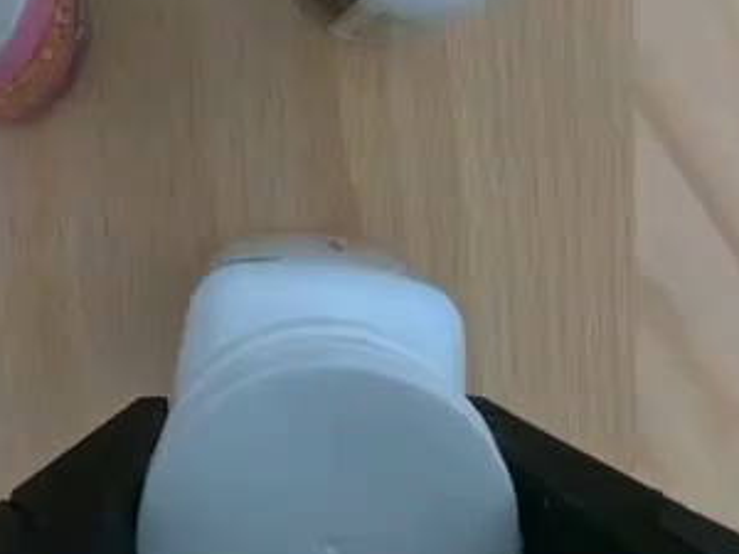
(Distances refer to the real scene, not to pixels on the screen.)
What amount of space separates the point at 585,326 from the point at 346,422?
107mm

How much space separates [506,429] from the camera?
0.10m

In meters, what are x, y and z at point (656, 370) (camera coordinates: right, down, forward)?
(0.076, 0.025, 0.229)

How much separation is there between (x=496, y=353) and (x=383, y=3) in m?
0.08

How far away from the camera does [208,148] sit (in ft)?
0.50

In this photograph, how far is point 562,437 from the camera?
177mm

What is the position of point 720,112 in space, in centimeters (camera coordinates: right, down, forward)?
(8.9, -4.2, 22.2)

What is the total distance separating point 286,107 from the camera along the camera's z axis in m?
0.15

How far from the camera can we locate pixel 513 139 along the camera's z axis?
0.542 feet

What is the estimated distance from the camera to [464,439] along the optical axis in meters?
0.08

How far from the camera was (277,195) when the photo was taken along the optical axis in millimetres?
156

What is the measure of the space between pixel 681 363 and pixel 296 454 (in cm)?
17.8

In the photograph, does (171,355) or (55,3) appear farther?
(171,355)

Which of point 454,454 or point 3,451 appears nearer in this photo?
point 454,454

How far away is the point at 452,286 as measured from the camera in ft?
0.55

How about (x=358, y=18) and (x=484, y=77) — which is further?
(x=484, y=77)

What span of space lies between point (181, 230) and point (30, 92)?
0.04m

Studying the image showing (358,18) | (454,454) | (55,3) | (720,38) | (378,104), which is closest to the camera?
(454,454)

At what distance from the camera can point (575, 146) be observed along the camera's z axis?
0.552ft

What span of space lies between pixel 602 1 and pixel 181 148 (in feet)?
0.29

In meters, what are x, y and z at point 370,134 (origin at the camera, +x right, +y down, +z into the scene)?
(0.000, -0.028, 0.158)

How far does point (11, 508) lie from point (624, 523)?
5.4cm

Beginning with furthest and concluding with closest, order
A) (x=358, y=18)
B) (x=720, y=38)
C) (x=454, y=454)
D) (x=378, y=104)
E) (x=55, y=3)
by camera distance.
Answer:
(x=720, y=38) → (x=378, y=104) → (x=358, y=18) → (x=55, y=3) → (x=454, y=454)
